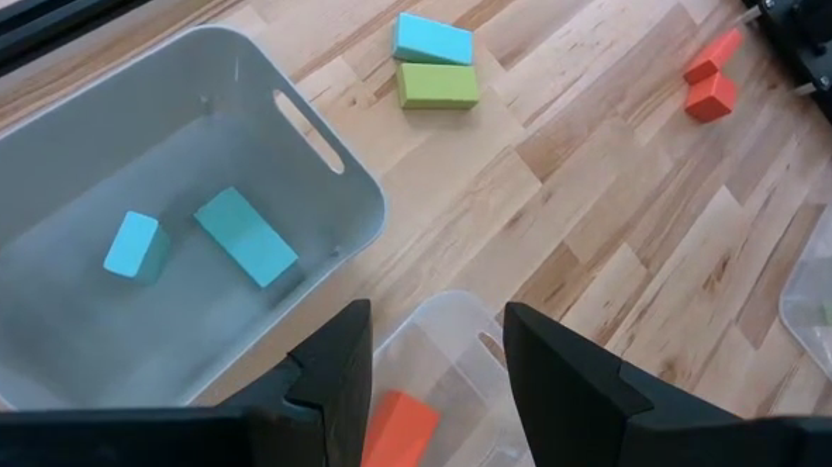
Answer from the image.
Input: To make space for a caption beside the yellow-green arch block at [437, 86], away from the cyan cube at [140, 249], should the image be padded on the right or left edge?
A. right
B. left
Output: A
Input: Which side of the frame, right or left, would you cut away to lose the yellow-green arch block at [437, 86] while keeping the cyan cube at [140, 249]?
A. right
B. left
Output: A
Input: Starting a slow upward pan at the bottom of the picture, which would a viewer see before the other: the cyan cube at [140, 249] or the yellow-green arch block at [437, 86]?
A. the cyan cube
B. the yellow-green arch block
Output: A
Input: At a constant speed, which of the yellow-green arch block at [437, 86] or the cyan cube at [140, 249] would the camera reach later if heading straight for it?
A. the cyan cube
B. the yellow-green arch block
Output: B
